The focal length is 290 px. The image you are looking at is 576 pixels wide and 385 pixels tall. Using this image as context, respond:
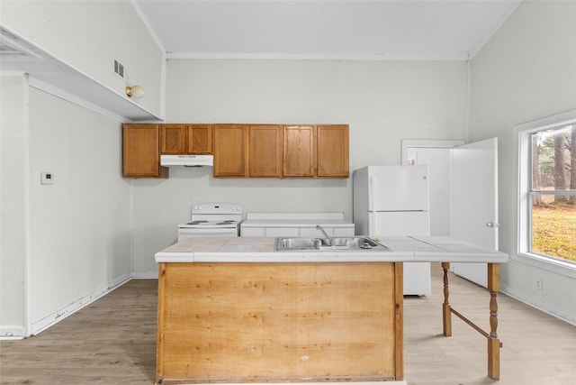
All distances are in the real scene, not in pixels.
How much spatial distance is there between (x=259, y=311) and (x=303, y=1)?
10.8ft

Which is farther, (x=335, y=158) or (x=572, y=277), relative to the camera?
(x=335, y=158)

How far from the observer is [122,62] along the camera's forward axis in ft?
10.2

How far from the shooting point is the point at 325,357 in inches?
74.2

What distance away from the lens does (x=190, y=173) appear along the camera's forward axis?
4270 mm

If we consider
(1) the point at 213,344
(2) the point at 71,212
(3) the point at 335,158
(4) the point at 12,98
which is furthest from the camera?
(3) the point at 335,158

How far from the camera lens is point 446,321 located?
2.58 metres

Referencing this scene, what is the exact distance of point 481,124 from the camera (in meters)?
4.12

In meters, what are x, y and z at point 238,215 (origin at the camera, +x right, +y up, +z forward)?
(-0.72, -0.34, 4.25)

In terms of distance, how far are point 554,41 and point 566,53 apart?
22cm

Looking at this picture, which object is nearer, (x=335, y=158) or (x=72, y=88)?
(x=72, y=88)

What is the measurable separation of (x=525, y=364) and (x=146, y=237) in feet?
14.3

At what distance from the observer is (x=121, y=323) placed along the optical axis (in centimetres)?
283

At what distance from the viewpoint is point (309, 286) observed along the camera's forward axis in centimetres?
189

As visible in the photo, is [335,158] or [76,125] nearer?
[76,125]

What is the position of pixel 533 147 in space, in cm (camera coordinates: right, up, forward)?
(286, 52, 342)

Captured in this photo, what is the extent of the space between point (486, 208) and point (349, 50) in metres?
2.78

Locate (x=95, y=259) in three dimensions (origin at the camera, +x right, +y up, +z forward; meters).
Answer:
(-2.26, -0.78, 3.45)

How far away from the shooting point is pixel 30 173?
256 cm

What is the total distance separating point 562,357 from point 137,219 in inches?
189

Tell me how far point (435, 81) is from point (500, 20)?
3.18 ft

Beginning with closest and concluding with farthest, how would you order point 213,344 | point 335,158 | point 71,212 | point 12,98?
point 213,344, point 12,98, point 71,212, point 335,158

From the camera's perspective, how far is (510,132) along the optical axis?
3.61 meters
